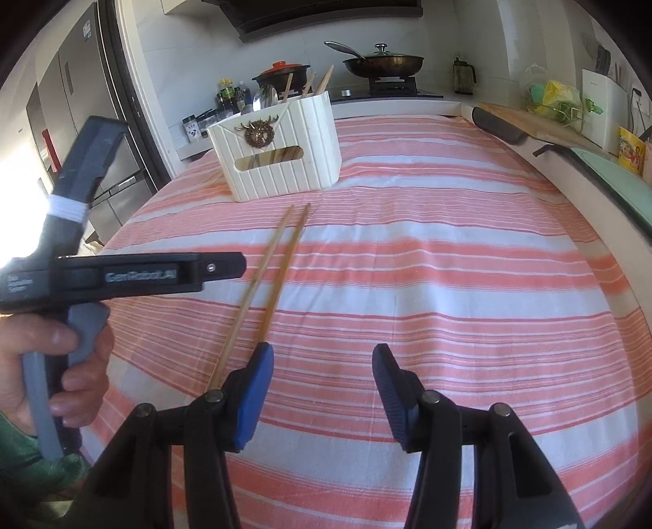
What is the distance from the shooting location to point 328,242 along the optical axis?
0.767 ft

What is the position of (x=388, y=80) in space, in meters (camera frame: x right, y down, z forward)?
(0.263, -0.786, 0.719)

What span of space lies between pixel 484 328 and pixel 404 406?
107 mm

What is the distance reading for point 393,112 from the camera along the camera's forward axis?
0.604 metres

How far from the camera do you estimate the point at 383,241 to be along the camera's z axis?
8.65 inches

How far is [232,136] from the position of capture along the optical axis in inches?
10.50

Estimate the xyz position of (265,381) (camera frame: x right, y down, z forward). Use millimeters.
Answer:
(-24, 42, 98)

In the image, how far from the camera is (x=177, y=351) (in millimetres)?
176

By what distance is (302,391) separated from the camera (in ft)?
0.459

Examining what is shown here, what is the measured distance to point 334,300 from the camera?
185 millimetres

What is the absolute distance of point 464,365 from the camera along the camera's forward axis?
0.418ft

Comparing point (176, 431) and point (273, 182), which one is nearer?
point (176, 431)

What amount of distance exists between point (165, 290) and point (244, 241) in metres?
0.169

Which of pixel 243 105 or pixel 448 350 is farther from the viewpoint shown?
pixel 243 105

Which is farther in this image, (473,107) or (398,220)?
(473,107)

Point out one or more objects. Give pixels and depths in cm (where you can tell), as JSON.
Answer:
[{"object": "fridge", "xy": [89, 78]}, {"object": "holder", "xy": [279, 148], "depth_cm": 27.6}, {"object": "chopsticks", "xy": [280, 280], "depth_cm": 21.0}, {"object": "pan", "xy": [381, 63]}]

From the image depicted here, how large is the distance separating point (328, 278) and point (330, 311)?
1.30 inches

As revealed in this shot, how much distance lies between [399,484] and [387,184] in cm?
30.6
